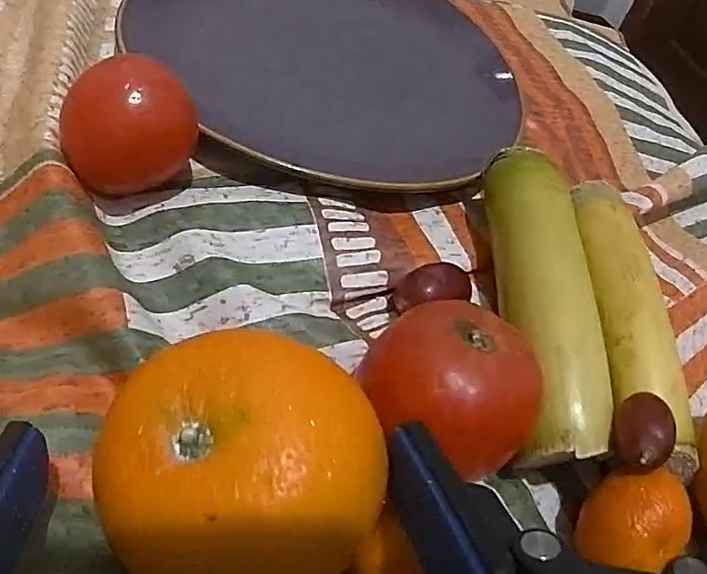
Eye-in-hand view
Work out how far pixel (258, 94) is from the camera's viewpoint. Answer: Roughly 8.8 inches from the viewpoint.
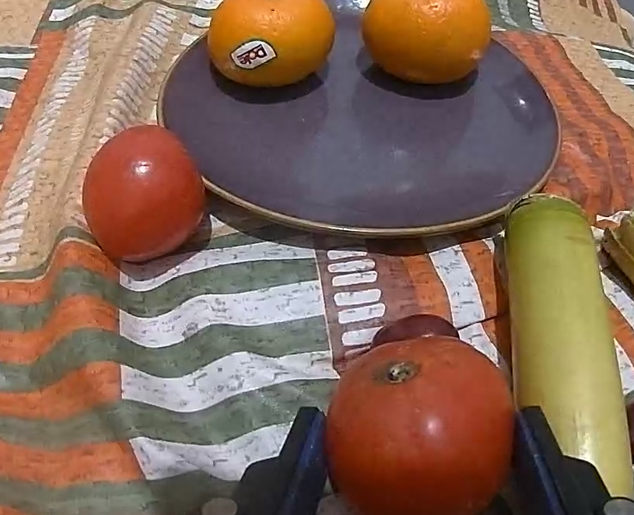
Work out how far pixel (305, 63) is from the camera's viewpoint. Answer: Roughly 8.5 inches from the viewpoint.
